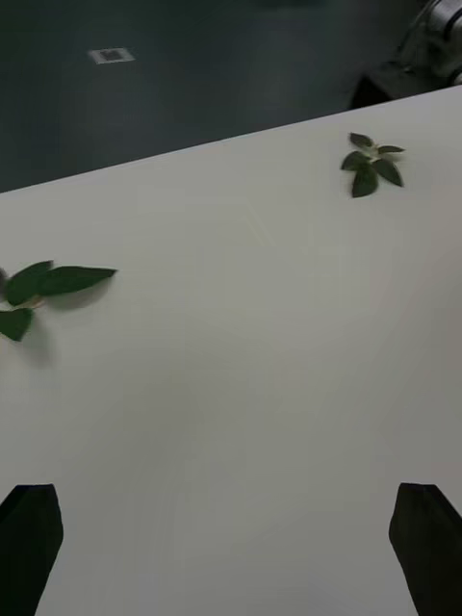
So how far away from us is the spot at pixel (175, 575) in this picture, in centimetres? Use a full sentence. Seen from the camera, the spot at pixel (175, 575) lies at a depth of 25.3cm.
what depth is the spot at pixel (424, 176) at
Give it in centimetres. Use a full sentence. Along the camera's viewing axis, the spot at pixel (424, 176) is 58.0cm out.
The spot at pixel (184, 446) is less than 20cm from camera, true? No
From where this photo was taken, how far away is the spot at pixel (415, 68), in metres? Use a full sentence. The camera sees the spot at pixel (415, 68) at a depth of 2.248m.
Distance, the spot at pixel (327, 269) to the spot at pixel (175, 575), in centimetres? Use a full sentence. A straight line from the spot at pixel (327, 269) to the spot at pixel (175, 575) would be 32.5cm long.
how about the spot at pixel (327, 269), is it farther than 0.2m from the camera Yes
